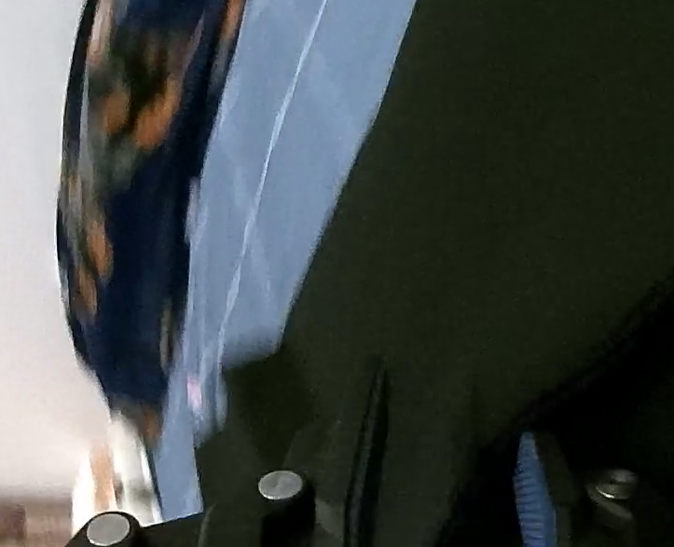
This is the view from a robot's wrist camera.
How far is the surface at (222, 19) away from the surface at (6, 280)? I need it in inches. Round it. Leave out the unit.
23
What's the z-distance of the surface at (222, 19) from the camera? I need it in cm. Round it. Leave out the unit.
45
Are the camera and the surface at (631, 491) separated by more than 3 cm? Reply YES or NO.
YES
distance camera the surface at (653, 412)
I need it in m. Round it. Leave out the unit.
0.09
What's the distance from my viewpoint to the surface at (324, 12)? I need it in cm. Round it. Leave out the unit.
26
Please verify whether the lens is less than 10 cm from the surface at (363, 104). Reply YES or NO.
NO
